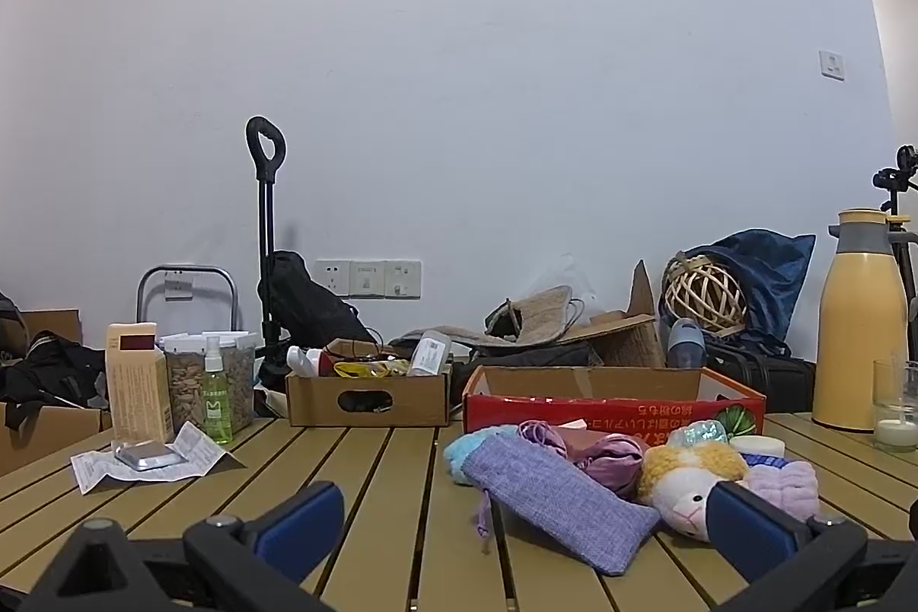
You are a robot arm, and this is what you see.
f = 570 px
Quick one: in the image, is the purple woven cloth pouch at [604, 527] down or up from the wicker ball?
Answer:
down
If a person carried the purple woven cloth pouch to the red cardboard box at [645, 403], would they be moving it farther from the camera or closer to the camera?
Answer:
farther
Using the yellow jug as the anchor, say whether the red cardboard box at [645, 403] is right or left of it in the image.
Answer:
left
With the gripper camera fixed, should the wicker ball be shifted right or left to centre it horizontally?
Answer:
left
